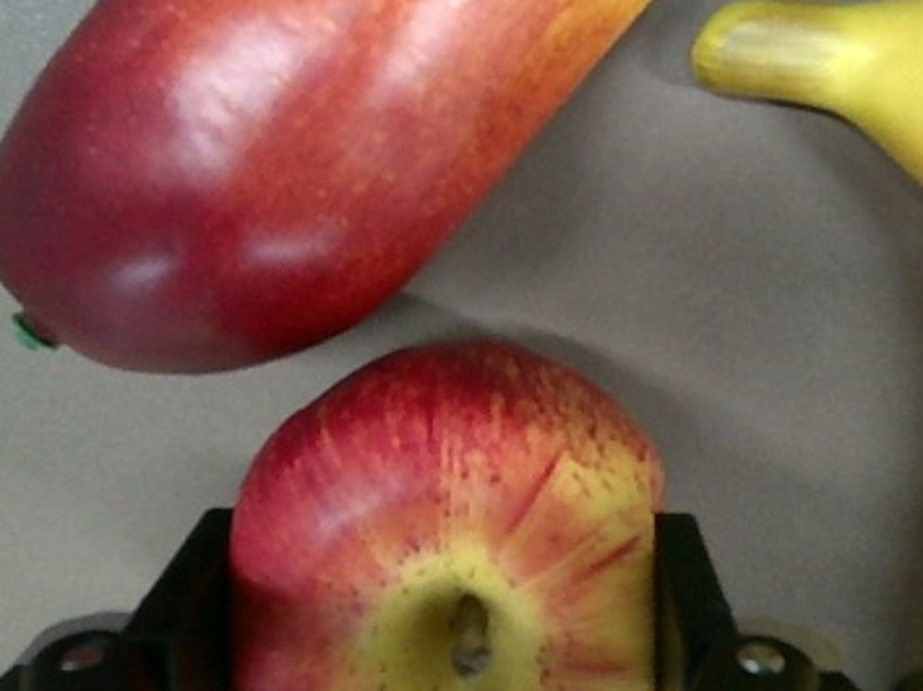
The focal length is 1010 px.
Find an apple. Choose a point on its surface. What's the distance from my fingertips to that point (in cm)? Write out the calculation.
Where the fingertips would meet: pixel (448, 593), depth ≈ 16.4 cm
Apple: pixel (447, 582), depth ≈ 13.7 cm
Ahead = object depth - fingertip depth = 13.7 - 16.4 = -2.7 cm
Right of the fingertips ≈ 0.2 cm
Down from the fingertips ≈ -1.2 cm
Distance = sqrt(ahead^2 + right^2 + down^2) = sqrt((-2.7)^2 + 0.2^2 + (-1.2)^2) = 3.0 cm
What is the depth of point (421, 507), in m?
0.136
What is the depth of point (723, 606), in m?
0.129
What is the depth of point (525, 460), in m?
0.140
